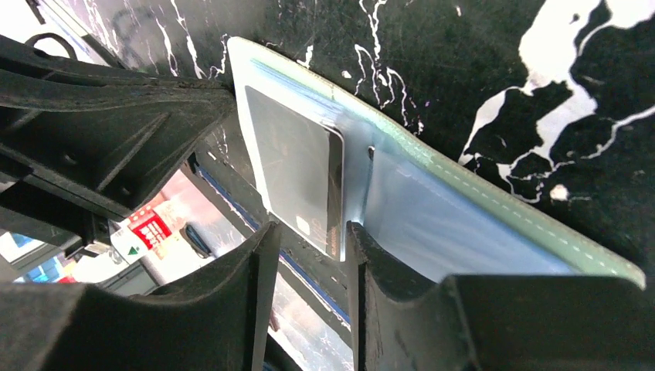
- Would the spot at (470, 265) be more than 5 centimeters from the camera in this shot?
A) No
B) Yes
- B)
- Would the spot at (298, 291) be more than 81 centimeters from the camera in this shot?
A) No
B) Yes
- A)
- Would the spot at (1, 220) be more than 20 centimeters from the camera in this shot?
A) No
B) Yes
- A)
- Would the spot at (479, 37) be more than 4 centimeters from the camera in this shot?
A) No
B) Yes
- B)
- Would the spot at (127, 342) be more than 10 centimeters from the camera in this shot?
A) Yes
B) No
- B)
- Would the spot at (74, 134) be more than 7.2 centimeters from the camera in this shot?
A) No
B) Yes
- B)
